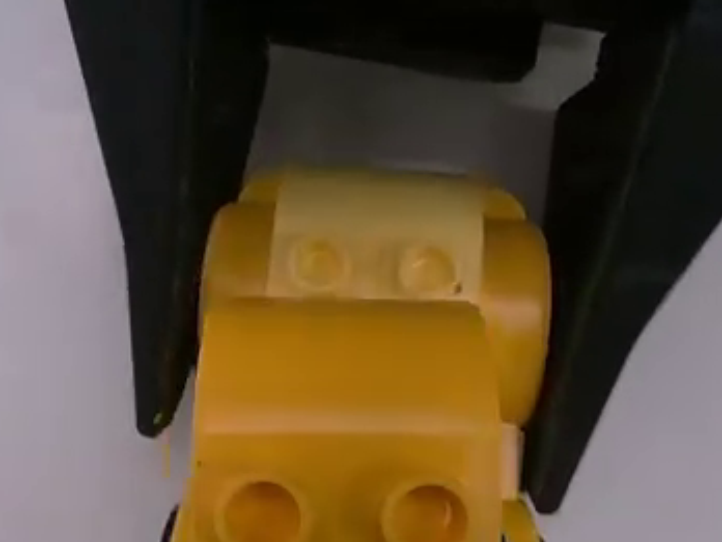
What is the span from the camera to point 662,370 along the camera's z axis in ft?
0.522

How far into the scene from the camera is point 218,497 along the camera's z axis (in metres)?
0.080

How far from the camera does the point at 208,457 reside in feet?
0.269

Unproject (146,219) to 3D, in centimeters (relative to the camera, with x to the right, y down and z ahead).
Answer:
(-3.2, -0.8, 11.9)

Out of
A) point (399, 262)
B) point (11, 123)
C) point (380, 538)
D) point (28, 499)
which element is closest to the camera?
point (380, 538)

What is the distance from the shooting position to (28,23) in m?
0.179

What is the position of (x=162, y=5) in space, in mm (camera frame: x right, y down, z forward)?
(-26, -35, 108)

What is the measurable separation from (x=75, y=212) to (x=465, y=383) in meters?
0.108

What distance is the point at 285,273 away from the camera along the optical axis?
0.111 meters

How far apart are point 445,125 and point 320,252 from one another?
73mm

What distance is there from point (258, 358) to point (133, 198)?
4.3 centimetres

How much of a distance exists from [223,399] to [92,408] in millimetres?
81

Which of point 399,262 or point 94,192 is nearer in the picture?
point 399,262

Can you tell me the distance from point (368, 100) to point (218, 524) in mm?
115

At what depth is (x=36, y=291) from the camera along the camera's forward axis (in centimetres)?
16.1

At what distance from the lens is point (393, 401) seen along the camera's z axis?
0.278 ft

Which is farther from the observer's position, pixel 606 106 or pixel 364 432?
pixel 606 106

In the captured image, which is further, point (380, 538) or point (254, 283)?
point (254, 283)

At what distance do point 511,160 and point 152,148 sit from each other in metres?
0.083

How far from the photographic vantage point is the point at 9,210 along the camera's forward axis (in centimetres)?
16.6

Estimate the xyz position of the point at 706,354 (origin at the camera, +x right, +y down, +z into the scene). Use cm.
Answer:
(6.7, 1.6, 16.0)

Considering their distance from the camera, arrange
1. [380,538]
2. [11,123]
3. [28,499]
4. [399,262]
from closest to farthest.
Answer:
[380,538], [399,262], [28,499], [11,123]

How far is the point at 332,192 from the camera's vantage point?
4.57 inches
